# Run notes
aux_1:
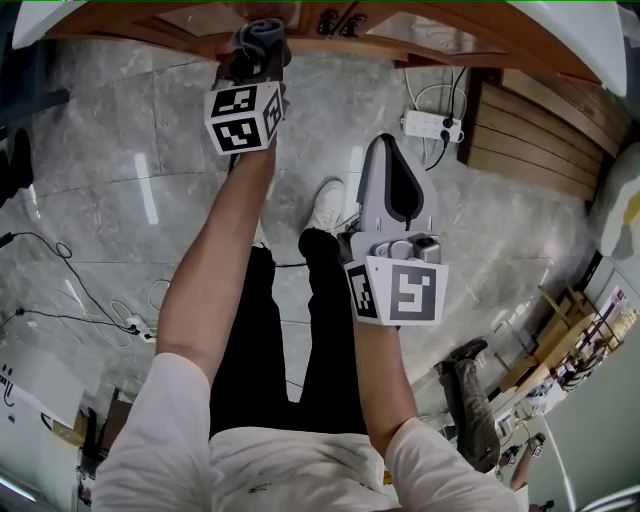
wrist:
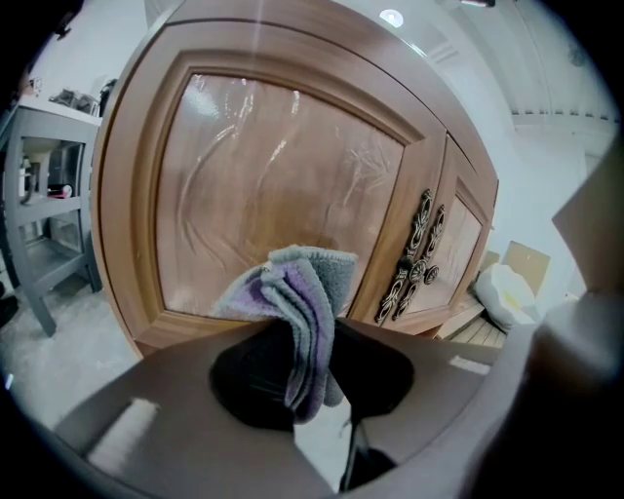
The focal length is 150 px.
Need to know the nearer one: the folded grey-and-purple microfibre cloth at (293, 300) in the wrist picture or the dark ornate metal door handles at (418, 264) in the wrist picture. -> folded grey-and-purple microfibre cloth
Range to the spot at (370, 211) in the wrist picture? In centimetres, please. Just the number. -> 11.2
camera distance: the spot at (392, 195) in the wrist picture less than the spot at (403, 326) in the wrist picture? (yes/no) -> Yes
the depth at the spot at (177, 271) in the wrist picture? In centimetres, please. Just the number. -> 8.6
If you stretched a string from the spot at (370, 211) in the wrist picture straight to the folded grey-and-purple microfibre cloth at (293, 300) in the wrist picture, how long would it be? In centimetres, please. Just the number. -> 8.8
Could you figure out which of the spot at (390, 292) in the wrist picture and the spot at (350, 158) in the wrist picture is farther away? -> spot at (390, 292) in the wrist picture
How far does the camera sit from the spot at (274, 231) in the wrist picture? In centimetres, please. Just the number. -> 9.8
